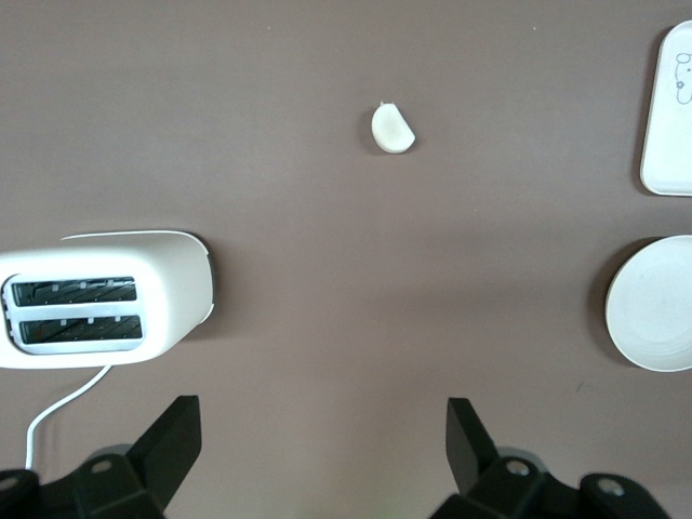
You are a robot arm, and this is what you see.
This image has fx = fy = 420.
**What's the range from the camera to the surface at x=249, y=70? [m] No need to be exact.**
0.55 meters

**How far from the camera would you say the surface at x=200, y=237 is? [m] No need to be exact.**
0.58 meters

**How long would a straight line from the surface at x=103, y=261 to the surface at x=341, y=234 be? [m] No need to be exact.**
0.29 meters

